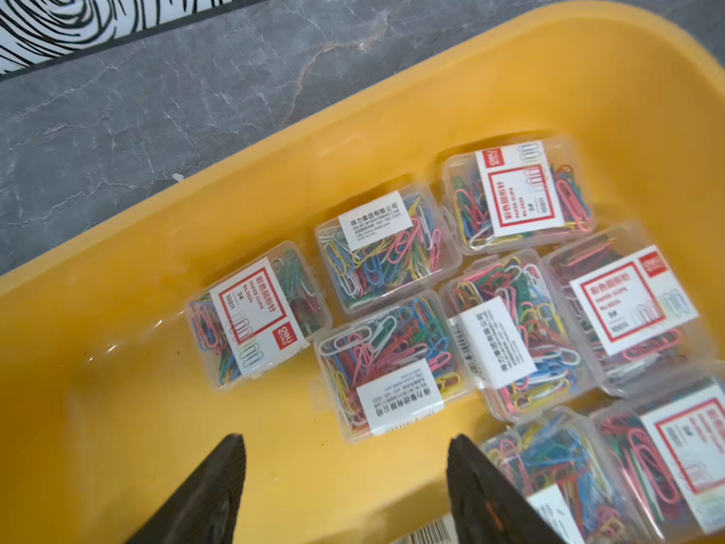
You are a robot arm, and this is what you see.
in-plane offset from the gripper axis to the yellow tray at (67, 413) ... left by 15.1 cm, down by 5.2 cm
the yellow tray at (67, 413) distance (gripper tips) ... 16.9 cm
